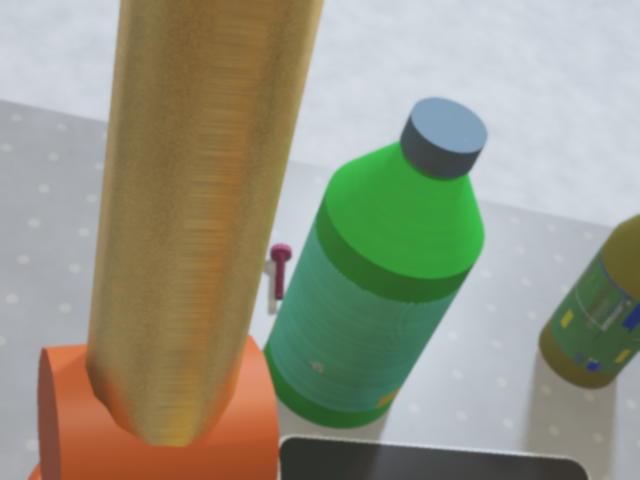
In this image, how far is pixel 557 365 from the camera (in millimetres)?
497

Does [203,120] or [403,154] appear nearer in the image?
[203,120]

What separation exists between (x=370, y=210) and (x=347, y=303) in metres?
0.042

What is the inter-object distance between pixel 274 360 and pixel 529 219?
0.703 ft

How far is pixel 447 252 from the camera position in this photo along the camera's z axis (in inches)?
14.35

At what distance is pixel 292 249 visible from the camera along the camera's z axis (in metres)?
0.508

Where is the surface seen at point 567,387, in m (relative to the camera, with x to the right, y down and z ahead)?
(0.128, 0.076, 0.496)

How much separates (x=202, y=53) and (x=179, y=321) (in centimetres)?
7.8

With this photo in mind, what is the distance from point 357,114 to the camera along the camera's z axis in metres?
1.881

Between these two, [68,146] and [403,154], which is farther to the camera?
[68,146]

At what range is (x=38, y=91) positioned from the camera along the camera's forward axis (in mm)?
1680

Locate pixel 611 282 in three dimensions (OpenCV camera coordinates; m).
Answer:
(0.138, 0.020, 0.454)

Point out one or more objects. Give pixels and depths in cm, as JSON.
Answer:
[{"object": "bolt", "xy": [280, 259], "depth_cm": 49.0}]

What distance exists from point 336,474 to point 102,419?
162 mm

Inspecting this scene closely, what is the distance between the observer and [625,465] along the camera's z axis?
47.2cm

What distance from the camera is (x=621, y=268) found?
1.466 feet

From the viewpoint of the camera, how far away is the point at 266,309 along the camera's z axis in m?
0.476

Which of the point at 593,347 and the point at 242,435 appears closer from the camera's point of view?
the point at 242,435
